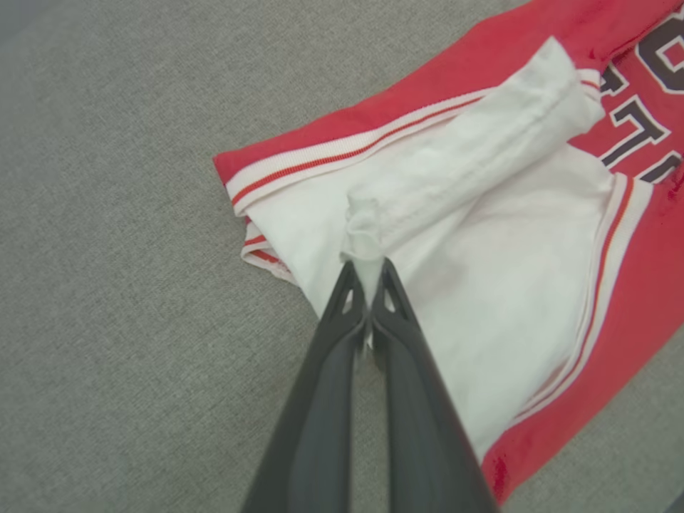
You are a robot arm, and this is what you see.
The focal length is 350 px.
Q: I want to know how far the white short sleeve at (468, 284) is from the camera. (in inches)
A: 5.8 inches
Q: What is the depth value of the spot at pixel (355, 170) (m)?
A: 0.162 metres
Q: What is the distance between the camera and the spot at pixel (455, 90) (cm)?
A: 17.3 centimetres
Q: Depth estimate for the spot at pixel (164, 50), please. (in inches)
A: 8.1 inches
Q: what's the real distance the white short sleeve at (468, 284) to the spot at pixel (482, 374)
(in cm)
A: 3.7 centimetres
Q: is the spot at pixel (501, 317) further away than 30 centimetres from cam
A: no
